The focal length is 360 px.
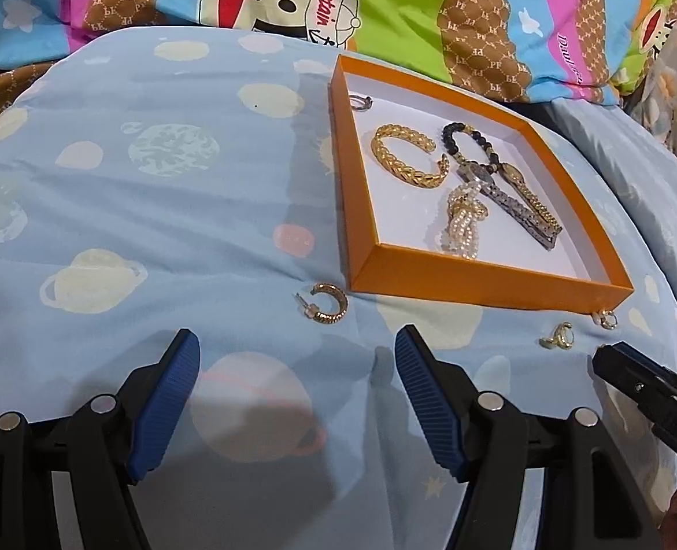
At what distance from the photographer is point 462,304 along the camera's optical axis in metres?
0.170

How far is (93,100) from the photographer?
176 mm

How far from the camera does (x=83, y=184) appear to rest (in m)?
0.139

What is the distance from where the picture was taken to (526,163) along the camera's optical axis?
0.998 feet

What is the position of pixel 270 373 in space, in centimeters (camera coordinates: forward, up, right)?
(12.4, -3.6, -2.4)

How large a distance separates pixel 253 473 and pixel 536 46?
696 millimetres

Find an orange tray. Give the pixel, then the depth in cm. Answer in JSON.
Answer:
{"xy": [486, 276], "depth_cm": 15.4}

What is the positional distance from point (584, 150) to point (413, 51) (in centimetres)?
29.6

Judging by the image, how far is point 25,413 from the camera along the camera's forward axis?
3.14 inches

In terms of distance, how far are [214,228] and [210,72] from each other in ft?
0.543

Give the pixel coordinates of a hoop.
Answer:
(327, 305)

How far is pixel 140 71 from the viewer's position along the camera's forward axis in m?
0.211

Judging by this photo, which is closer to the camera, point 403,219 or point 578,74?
point 403,219

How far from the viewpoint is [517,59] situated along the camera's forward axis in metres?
0.429

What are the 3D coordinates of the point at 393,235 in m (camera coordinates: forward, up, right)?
(0.183, 0.020, 0.029)

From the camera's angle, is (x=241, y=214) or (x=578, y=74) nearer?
(x=241, y=214)

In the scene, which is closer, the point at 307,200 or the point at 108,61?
the point at 307,200

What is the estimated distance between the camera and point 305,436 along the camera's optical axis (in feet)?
0.375

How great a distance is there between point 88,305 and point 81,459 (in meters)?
0.079
